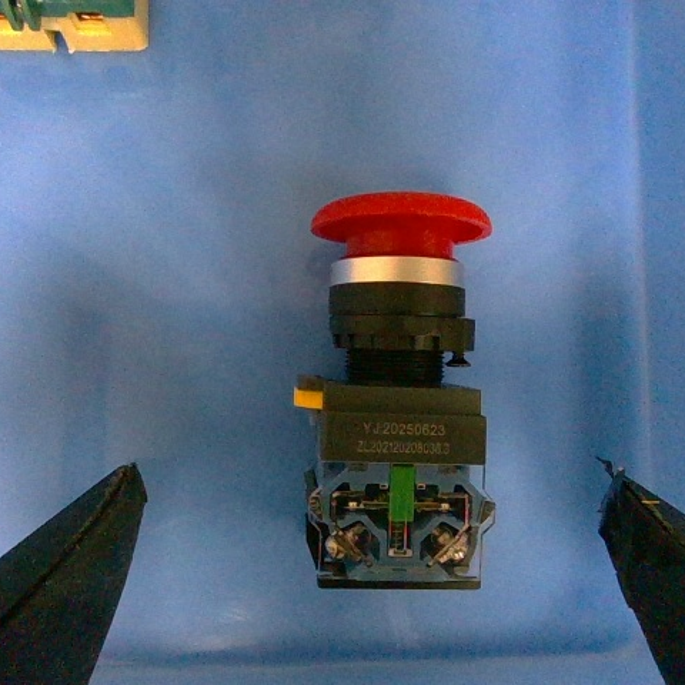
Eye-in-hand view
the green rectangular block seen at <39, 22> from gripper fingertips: 0.12 metres
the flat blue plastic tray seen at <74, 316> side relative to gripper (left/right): Left
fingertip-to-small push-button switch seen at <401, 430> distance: 0.01 metres
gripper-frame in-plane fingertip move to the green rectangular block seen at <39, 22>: 0.07 metres left, 0.07 metres up
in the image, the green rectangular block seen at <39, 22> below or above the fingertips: Above
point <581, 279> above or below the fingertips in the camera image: Above
